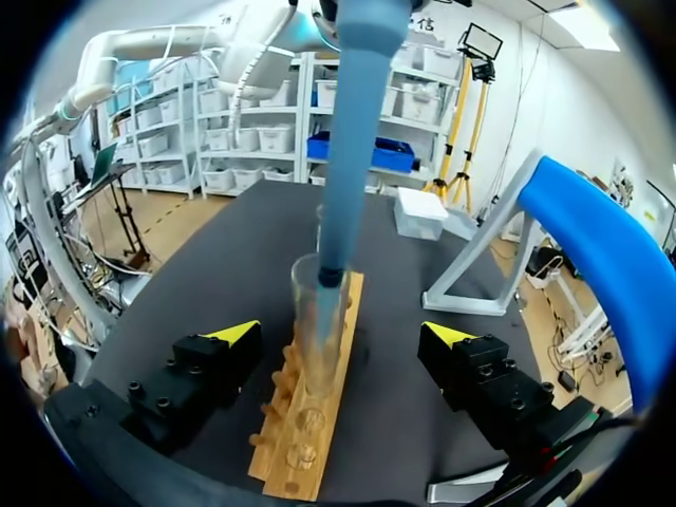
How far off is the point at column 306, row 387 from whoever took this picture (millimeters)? Approx. 137 millimeters.
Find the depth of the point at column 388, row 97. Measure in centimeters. Approx. 129.7 centimeters.
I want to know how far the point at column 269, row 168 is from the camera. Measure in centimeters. Approx. 201.0 centimeters.
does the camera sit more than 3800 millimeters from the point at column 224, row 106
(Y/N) N.
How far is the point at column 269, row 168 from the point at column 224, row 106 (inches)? Approx. 32.1 inches.
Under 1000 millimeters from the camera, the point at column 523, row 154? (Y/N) N.
